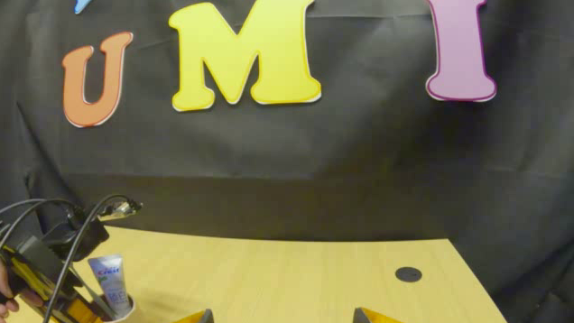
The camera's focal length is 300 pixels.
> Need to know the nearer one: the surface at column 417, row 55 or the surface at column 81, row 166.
The surface at column 417, row 55.
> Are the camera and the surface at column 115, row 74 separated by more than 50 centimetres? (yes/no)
Yes.
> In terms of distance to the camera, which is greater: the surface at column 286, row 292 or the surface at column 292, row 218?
The surface at column 292, row 218.
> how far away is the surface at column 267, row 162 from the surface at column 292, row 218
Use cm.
Approx. 14.8 centimetres.
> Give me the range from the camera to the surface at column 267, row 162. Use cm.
Approx. 60.7 centimetres.
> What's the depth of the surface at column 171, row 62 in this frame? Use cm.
Approx. 61.6 centimetres.
